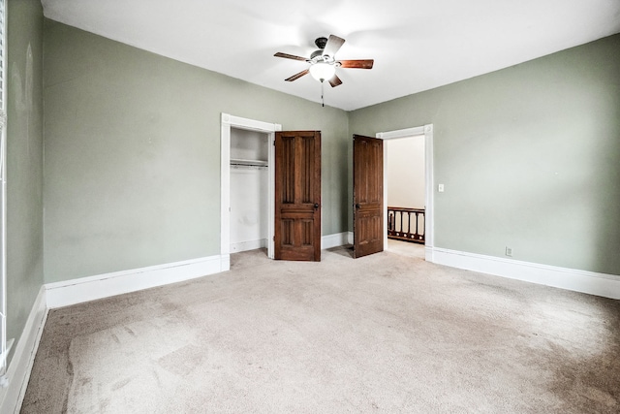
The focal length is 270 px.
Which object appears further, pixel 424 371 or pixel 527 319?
pixel 527 319

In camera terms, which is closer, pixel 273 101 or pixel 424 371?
pixel 424 371

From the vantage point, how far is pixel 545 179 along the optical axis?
3512 mm

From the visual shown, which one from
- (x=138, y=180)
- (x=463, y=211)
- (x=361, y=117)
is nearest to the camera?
(x=138, y=180)

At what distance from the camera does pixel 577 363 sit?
6.22 feet

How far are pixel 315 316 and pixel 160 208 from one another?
7.86ft

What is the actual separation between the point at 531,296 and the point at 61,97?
561 cm

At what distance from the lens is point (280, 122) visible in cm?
481

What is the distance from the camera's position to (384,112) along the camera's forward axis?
17.4 feet

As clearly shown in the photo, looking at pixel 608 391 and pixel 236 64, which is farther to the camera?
pixel 236 64

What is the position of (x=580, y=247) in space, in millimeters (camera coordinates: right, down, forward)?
(3275, 492, 3273)

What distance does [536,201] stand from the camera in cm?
360

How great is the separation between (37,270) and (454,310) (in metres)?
3.97

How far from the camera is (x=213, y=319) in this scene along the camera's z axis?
101 inches

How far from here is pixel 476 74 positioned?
4035 millimetres

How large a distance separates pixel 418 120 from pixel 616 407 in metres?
4.22

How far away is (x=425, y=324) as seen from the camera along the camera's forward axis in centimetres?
246

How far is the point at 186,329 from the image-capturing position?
2369mm

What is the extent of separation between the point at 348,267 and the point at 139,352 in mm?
2981

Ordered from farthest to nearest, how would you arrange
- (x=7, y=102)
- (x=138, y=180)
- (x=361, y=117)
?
1. (x=361, y=117)
2. (x=138, y=180)
3. (x=7, y=102)

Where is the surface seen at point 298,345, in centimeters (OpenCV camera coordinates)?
(-9, 108, 212)

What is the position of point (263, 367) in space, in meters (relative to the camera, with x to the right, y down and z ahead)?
(-0.32, 1.10, 1.85)

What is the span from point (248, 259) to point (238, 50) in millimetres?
3208
